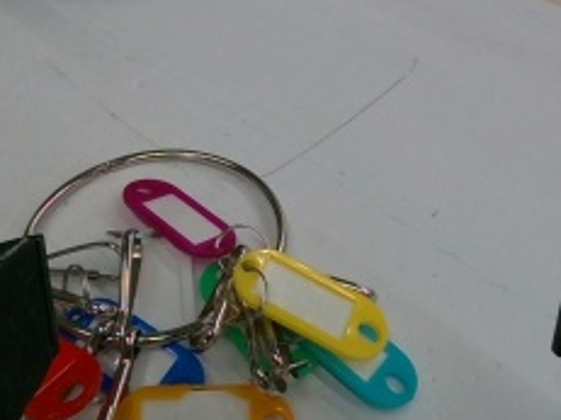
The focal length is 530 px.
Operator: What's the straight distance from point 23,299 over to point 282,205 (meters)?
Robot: ~0.123 meters.
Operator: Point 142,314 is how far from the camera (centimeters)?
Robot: ~15.9 centimeters.
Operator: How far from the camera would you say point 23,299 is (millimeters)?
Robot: ~80 millimeters.
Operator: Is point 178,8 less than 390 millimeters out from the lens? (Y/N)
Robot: Y.
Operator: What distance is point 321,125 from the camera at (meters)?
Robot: ~0.227 meters.
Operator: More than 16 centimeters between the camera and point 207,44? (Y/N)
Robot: Y.
